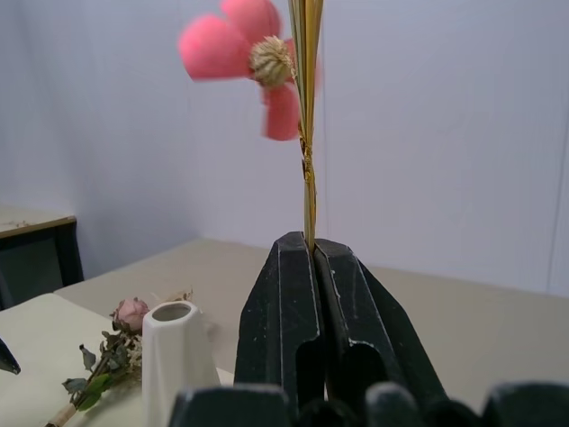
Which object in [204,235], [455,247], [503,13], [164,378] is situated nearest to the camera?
[164,378]

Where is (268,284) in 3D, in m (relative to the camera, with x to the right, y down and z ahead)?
(-0.003, 0.014, 0.070)

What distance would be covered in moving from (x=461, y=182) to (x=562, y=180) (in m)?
0.137

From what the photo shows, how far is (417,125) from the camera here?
2.062 feet

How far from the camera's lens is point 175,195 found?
0.964 metres

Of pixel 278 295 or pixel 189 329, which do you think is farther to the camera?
pixel 189 329

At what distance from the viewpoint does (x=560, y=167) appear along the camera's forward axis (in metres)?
0.532

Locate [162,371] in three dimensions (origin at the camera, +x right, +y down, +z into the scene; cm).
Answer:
(-9.4, 12.1, 27.0)

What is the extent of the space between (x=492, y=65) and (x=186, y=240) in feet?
2.621

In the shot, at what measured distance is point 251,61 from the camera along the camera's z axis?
3.98 inches

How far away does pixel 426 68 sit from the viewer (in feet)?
1.967

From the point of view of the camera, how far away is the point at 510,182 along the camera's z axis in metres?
0.570

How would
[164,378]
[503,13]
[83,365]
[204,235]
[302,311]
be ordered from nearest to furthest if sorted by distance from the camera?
[302,311], [164,378], [83,365], [503,13], [204,235]

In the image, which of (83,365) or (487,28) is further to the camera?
(487,28)

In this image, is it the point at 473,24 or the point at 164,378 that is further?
the point at 473,24

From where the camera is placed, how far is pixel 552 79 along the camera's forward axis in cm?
51.7

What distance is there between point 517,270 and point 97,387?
24.79 inches

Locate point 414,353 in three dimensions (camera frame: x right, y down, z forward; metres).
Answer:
(0.022, 0.024, 0.061)

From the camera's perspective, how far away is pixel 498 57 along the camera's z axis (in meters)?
0.544

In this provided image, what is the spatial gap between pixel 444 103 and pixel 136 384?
61.5 centimetres

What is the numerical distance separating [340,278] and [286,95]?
0.063 m

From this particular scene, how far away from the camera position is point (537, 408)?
46mm

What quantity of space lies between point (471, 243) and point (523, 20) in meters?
0.351
